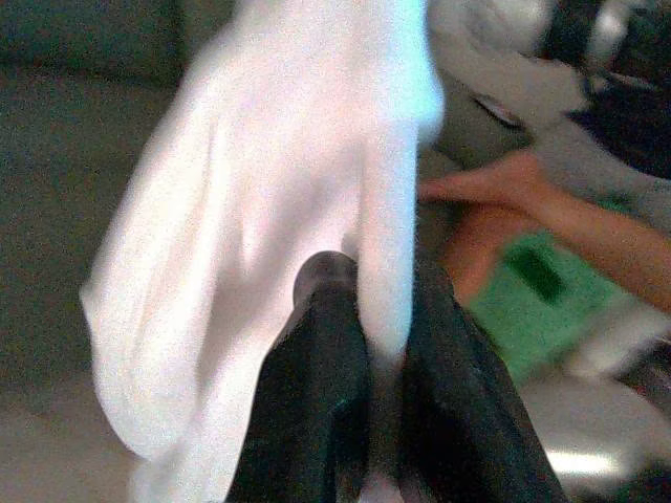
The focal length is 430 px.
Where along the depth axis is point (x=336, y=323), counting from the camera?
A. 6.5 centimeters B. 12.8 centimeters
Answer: A.
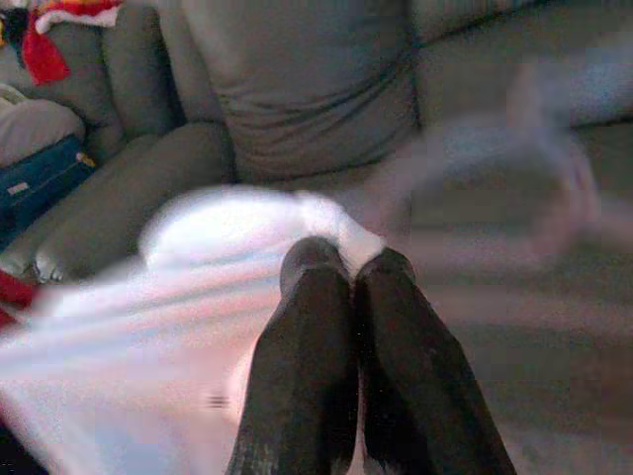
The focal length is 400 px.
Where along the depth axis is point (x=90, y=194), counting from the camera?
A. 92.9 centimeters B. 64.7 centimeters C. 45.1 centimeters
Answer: A.
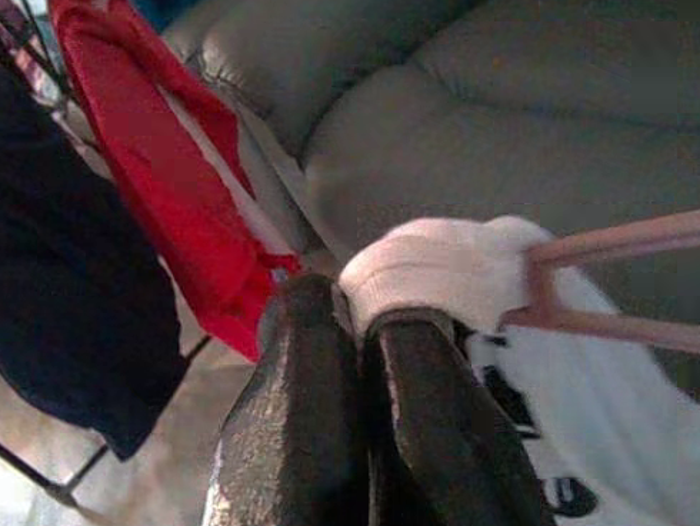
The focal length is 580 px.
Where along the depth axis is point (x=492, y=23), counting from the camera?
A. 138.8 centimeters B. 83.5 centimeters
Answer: B.
